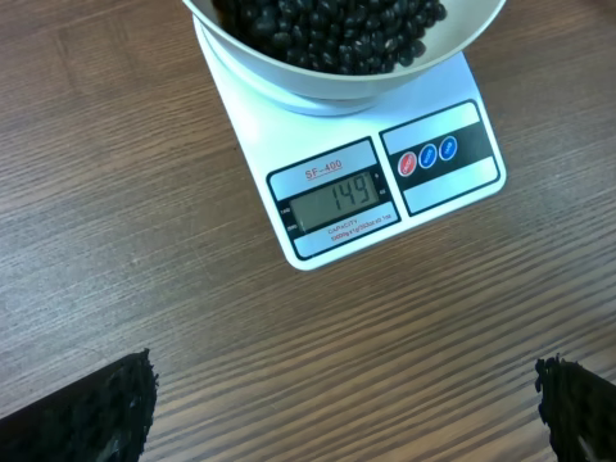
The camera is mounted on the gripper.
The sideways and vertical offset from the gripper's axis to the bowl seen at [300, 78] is 2.3 cm left and 5.3 cm up.
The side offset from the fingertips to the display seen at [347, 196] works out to 0.6 cm left.
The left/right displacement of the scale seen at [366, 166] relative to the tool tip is 0.5 cm right.
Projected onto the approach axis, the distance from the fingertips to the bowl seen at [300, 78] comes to 11.2 cm.
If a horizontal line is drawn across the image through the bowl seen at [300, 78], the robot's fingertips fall below it.
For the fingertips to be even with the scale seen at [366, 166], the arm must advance 17.4 cm.
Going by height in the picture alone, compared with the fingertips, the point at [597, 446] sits lower.
